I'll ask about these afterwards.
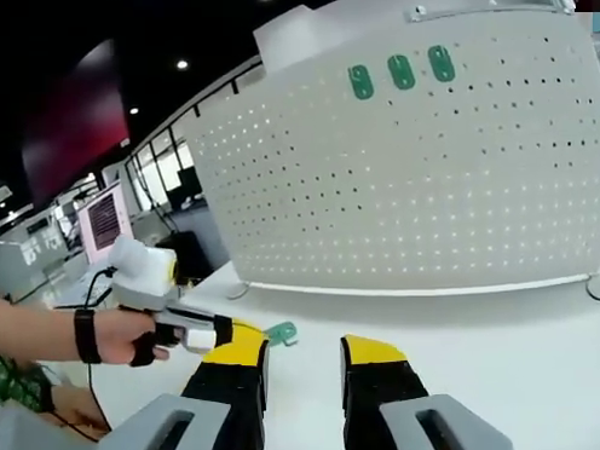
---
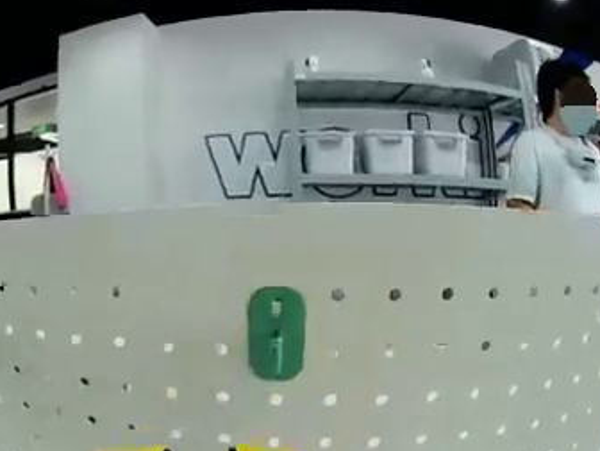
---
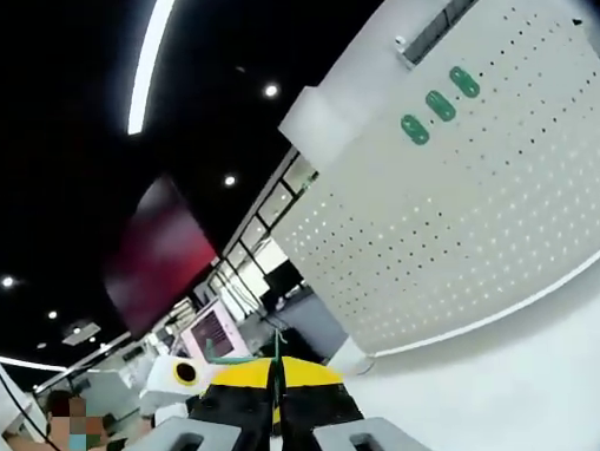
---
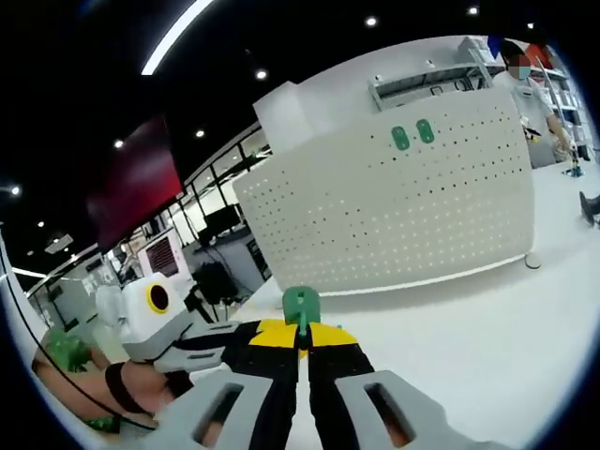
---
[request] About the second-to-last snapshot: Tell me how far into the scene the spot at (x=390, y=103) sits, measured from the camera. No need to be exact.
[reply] 30 centimetres
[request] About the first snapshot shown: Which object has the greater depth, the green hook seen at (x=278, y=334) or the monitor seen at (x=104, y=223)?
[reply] the monitor
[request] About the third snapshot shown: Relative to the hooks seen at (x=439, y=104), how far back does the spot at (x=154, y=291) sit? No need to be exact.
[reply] 47 centimetres
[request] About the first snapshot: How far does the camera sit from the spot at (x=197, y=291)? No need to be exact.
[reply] 60 centimetres
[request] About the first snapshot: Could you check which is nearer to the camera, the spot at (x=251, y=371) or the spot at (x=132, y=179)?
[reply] the spot at (x=251, y=371)
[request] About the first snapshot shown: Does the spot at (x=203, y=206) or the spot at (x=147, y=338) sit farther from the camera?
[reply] the spot at (x=203, y=206)
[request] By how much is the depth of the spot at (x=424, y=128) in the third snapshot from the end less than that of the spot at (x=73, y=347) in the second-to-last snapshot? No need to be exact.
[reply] 112 centimetres
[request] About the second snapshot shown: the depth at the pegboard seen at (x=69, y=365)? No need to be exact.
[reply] 16 centimetres
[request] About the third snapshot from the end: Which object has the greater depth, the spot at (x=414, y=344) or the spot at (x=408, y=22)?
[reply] the spot at (x=408, y=22)
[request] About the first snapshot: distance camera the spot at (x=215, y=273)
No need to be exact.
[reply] 69 centimetres
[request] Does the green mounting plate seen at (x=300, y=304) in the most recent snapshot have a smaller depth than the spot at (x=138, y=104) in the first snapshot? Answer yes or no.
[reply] yes
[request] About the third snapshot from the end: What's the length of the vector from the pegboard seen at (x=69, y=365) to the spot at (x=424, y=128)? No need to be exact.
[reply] 272 centimetres
